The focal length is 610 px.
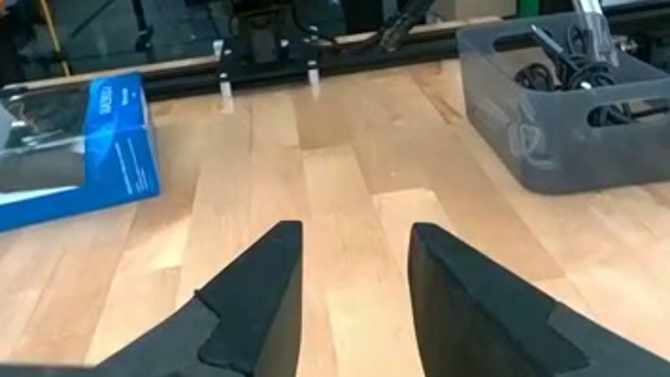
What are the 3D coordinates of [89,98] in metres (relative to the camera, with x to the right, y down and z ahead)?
(-0.240, -0.088, 0.579)

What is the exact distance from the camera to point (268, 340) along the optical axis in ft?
0.23

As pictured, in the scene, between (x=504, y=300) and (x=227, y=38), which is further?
(x=227, y=38)

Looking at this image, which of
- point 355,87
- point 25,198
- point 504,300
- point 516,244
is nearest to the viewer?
point 504,300

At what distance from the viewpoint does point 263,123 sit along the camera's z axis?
0.65m

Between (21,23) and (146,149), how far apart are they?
2.14 m

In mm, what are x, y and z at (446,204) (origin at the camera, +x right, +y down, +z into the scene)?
(82, 11, 463)

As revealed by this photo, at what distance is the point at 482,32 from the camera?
0.55 m

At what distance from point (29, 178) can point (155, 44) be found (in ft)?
10.23

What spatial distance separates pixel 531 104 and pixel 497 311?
377mm

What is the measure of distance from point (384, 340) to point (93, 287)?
0.20 metres

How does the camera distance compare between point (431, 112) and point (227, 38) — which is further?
point (227, 38)

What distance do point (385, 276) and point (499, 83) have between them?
18.0 centimetres

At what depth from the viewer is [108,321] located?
1.244ft

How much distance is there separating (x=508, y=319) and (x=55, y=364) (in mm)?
341

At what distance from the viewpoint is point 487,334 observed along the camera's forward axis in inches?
2.82

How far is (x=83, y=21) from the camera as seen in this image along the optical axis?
11.050ft

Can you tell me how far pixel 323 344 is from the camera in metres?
0.34

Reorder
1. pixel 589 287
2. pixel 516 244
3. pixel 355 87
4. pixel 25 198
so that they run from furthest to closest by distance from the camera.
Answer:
pixel 355 87
pixel 25 198
pixel 516 244
pixel 589 287

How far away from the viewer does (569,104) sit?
0.42 meters

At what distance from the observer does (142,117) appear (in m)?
0.51

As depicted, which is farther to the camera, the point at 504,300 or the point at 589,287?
the point at 589,287

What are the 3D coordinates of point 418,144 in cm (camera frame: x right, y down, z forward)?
(7.5, -4.1, 55.9)
